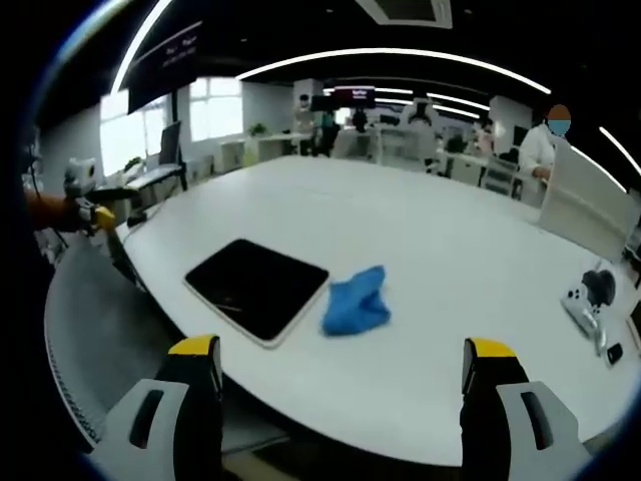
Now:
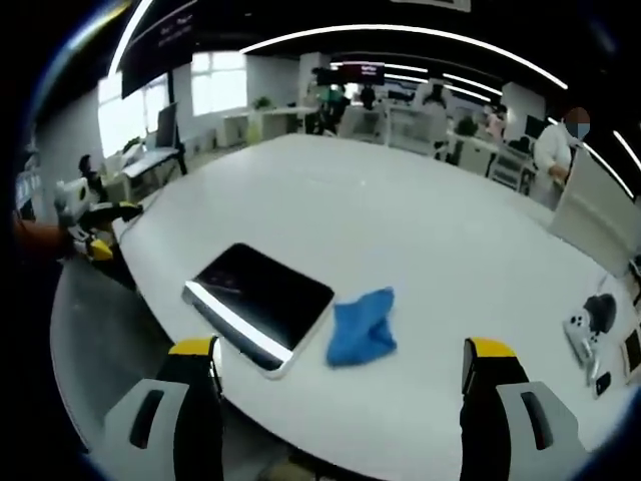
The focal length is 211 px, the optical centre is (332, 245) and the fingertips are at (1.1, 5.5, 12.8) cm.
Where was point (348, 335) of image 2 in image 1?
[342, 307]
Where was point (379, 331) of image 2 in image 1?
[372, 302]
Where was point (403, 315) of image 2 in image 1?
[396, 292]
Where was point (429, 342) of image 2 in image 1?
[423, 314]
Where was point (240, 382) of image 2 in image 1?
[237, 353]
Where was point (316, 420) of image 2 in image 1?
[313, 389]
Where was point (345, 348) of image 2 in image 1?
[340, 318]
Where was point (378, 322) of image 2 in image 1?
[371, 293]
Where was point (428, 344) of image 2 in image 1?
[423, 316]
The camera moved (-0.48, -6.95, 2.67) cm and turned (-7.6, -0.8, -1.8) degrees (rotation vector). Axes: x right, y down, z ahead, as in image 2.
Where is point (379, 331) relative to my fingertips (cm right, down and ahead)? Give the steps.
In image 1: (372, 302)
Lens distortion: too large to triangulate
Depth ≈ 25.2 cm
Right of the camera ≈ 6.1 cm
Down from the camera ≈ 11.2 cm
Offset = (right, down, depth) − fingertips = (6.1, 11.2, 25.2) − (1.1, 5.5, 12.8) = (5.0, 5.7, 12.4) cm
Between the fingers? no
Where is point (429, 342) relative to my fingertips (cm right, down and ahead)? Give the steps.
In image 1: (423, 314)
Lens distortion: too large to triangulate
Depth ≈ 25.2 cm
Right of the camera ≈ 13.6 cm
Down from the camera ≈ 13.7 cm
Offset = (right, down, depth) − fingertips = (13.6, 13.7, 25.2) − (1.1, 5.5, 12.8) = (12.5, 8.2, 12.4) cm
Between the fingers? no
